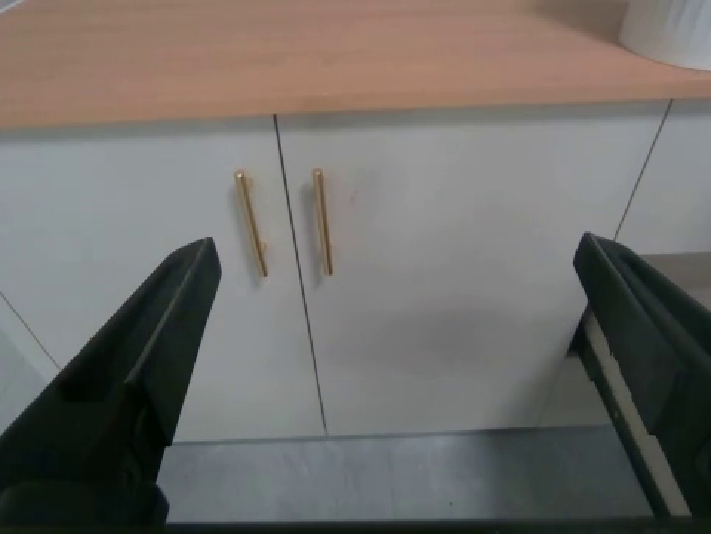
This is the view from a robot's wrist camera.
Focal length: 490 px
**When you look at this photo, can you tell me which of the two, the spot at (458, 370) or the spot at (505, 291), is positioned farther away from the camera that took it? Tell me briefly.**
The spot at (458, 370) is deeper.

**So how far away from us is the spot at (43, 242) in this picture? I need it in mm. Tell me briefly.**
Estimated at 564 millimetres.

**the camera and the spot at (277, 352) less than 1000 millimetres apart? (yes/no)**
yes

